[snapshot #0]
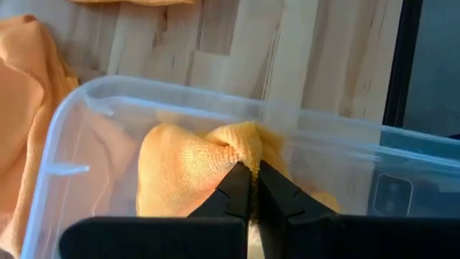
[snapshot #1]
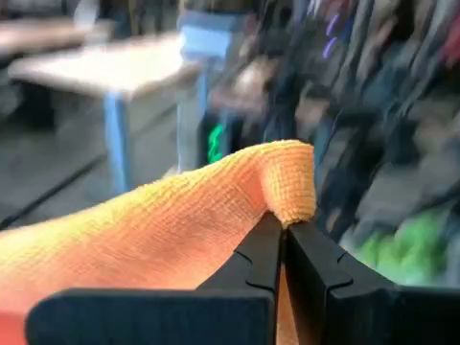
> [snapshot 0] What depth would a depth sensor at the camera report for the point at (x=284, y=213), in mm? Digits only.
61
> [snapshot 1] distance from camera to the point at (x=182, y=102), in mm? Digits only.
2008
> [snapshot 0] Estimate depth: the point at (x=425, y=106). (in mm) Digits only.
257
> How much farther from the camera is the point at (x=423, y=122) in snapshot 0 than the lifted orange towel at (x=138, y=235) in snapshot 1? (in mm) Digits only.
126
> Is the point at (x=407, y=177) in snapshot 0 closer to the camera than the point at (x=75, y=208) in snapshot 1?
Yes
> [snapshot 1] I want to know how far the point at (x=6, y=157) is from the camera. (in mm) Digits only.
2736
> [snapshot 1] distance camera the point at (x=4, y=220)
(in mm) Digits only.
2078
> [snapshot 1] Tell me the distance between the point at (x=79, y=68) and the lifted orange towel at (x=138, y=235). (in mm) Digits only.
1466
